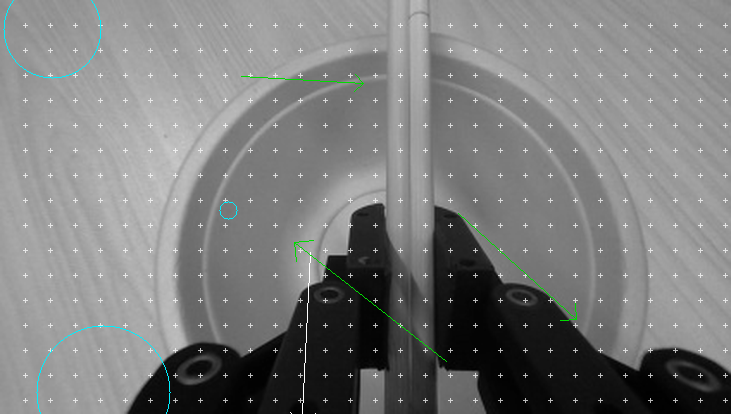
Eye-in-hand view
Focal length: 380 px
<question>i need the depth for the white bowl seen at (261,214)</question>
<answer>about 5.0 inches</answer>
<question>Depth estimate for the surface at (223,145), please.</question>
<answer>about 4.4 inches</answer>
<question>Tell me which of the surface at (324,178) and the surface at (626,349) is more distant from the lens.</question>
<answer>the surface at (324,178)</answer>
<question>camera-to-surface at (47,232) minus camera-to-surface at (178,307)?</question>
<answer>about 2.0 inches</answer>
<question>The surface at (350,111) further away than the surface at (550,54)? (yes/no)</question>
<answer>no</answer>
